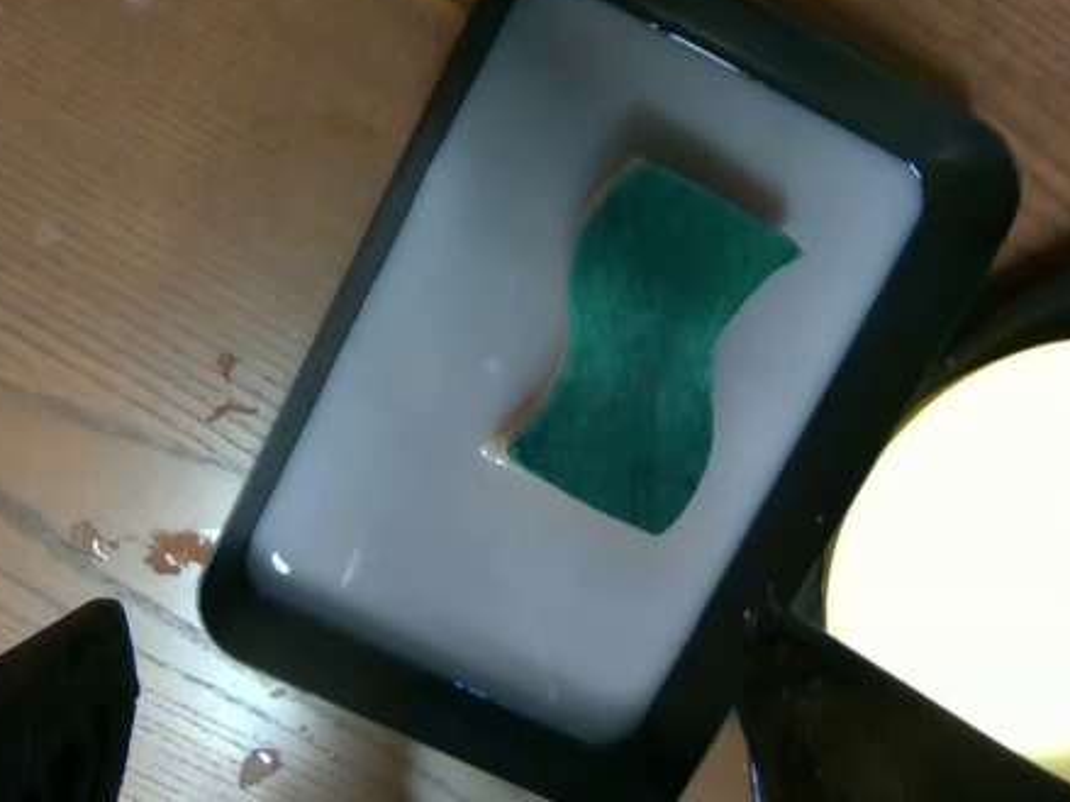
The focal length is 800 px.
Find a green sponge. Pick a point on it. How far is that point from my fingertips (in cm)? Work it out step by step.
Where the fingertips would meet: at (431, 645), depth ≈ 9.5 cm
Green sponge: at (678, 254), depth ≈ 26.4 cm
Ahead = object depth - fingertip depth = 26.4 - 9.5 = 16.9 cm
Right of the fingertips ≈ 8.1 cm
Down from the fingertips ≈ -7.1 cm
Distance = √(ahead² + right² + down²) = √(16.9² + 8.1² + (-7.1)²) = 20.0 cm
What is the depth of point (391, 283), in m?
0.292
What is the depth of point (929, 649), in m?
0.313
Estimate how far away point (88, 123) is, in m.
0.286
